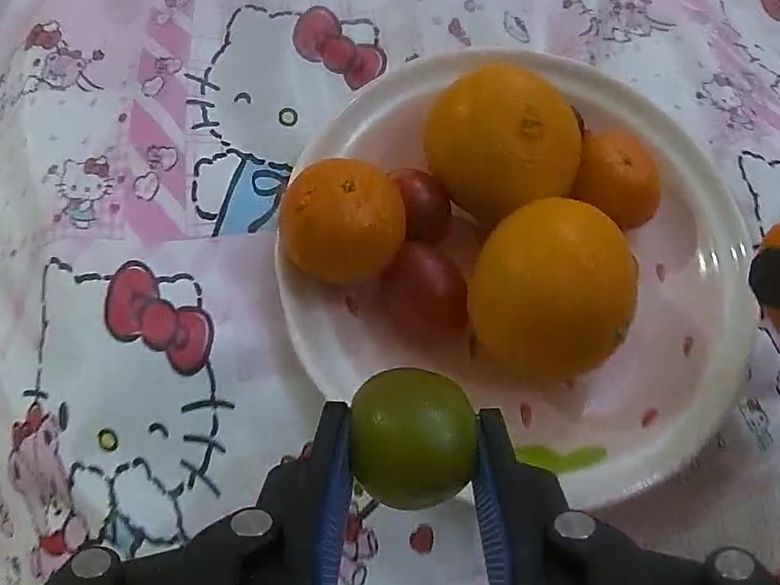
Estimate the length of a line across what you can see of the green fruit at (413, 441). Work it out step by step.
Real size ≈ 3.2 cm
Endpoints: (411, 368), (415, 509)
Apparent size = √((415 - 411)² + (509 - 368)²) = 141 px
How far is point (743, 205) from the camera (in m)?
0.225
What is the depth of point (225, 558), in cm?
6.6
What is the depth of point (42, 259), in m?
0.172
